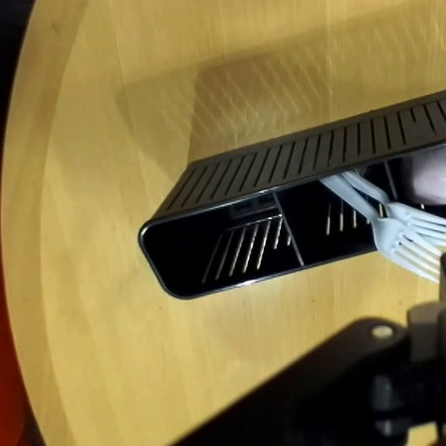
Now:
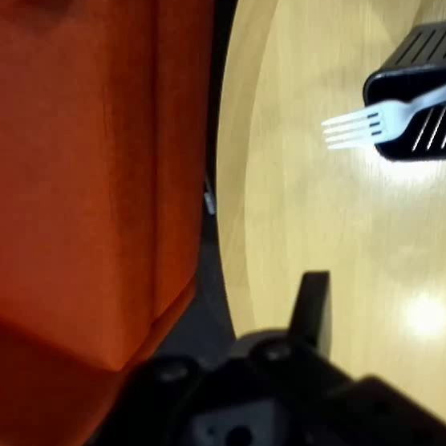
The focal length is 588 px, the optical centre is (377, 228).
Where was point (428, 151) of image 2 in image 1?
[219, 279]
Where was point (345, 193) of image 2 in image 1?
[158, 326]
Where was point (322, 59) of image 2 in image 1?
[104, 205]
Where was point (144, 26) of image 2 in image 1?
out of view
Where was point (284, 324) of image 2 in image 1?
out of view
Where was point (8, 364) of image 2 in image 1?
out of view
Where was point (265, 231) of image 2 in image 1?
[80, 381]
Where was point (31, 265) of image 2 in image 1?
out of view
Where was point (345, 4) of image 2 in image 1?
[116, 153]
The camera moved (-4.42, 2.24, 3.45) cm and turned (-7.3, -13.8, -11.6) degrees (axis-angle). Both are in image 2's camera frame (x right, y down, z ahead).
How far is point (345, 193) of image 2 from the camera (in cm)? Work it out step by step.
Match in image 1: (158, 326)
Lens distortion: small
Without the rotation = (158, 326) rotated by (7.3, 13.8, 11.6) degrees = (303, 218)
Disparity in x = 303 - 345 = -42 px
Pixels from centre = 303 - 377 = -74 px
Depth = (focal length * move right - pixels from centre * move ahead) / disparity = (588 * (-4.42) - (-74) * 3.45) / (-42) = (-2598.96 - (-255.3)) / (-42) = -2343.66 / (-42) = 55.8 cm
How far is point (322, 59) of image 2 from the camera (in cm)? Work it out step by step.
Match in image 1: (104, 205)
Lens distortion: small
Without the rotation = (104, 205) rotated by (7.3, 13.8, 11.6) degrees = (274, 96)
Disparity in x = 274 - 322 = -48 px
Pixels from centre = 274 - 377 = -103 px
Depth = (focal length * move right - pixels from centre * move ahead) / disparity = (588 * (-4.42) - (-103) * 3.45) / (-48) = (-2598.96 - (-355.35)) / (-48) = -2243.61 / (-48) = 46.7 cm
